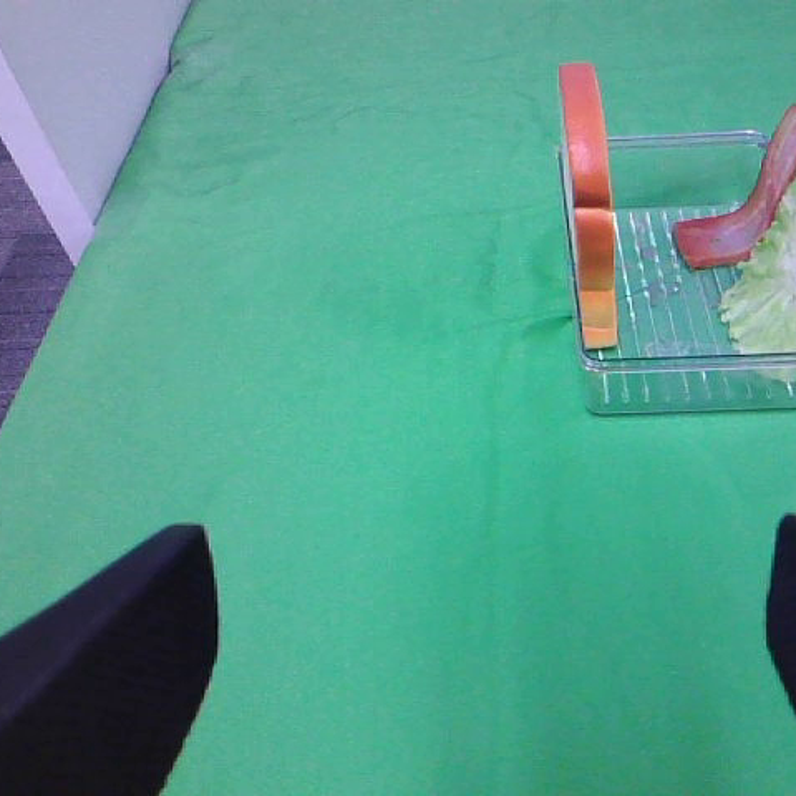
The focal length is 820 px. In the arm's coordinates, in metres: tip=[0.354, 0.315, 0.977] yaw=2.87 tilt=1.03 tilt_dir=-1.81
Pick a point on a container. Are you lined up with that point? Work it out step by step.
Container: pixel (675, 360)
Going straight down, the gripper lands: below the image
Gap right in the image ≈ 0.087 m
Gap up in the image ≈ 0.203 m
Image right, in the arm's axes = (cos(yaw), sin(yaw)) = (cos(2.87), sin(2.87)) = (-0.963, 0.268)
Image up, in the arm's axes = (-sin(yaw), cos(yaw)) = (-0.268, -0.963)
Move = gap right · image right + gap up · image up = 0.087 · (-0.963, 0.268) + 0.203 · (-0.268, -0.963) = (-0.138, -0.172) m
Target = tip + move = (0.354, 0.315) + (-0.138, -0.172) = (0.216, 0.143) m
Distance to move = √((-0.138)² + (-0.172)²) = 0.221 m
Lined up (within 0.02 m)? 0.221 ≥ 0.02, so no
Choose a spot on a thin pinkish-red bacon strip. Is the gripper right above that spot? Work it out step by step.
Thin pinkish-red bacon strip: pixel (712, 241)
Going straight down, the gripper lands: below the image
Gap right in the image ≈ 0.136 m
Gap up in the image ≈ 0.336 m
Image right, in the arm's axes = (cos(yaw), sin(yaw)) = (cos(2.87), sin(2.87)) = (-0.963, 0.268)
Image up, in the arm's axes = (-sin(yaw), cos(yaw)) = (-0.268, -0.963)
Move = gap right · image right + gap up · image up = 0.136 · (-0.963, 0.268) + 0.336 · (-0.268, -0.963) = (-0.221, -0.287) m
Target = tip + move = (0.354, 0.315) + (-0.221, -0.287) = (0.133, 0.028) m
Distance to move = √((-0.221)² + (-0.287)²) = 0.362 m
Lined up (within 0.02 m)? 0.362 ≥ 0.02, so no
